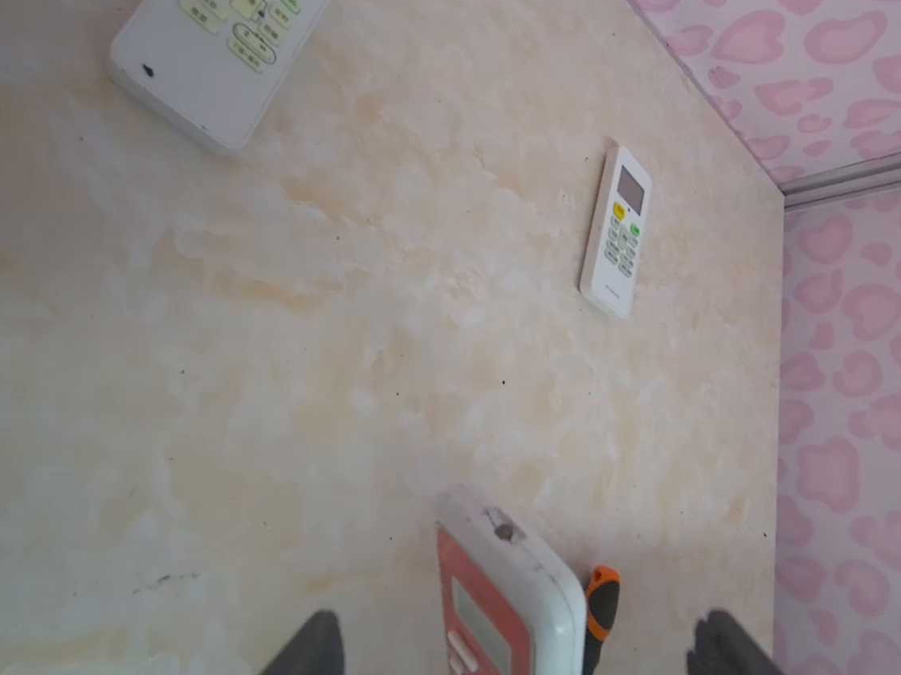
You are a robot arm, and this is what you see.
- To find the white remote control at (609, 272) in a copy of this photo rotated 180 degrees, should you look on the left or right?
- Left
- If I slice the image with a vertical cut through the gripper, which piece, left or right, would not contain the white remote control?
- Left
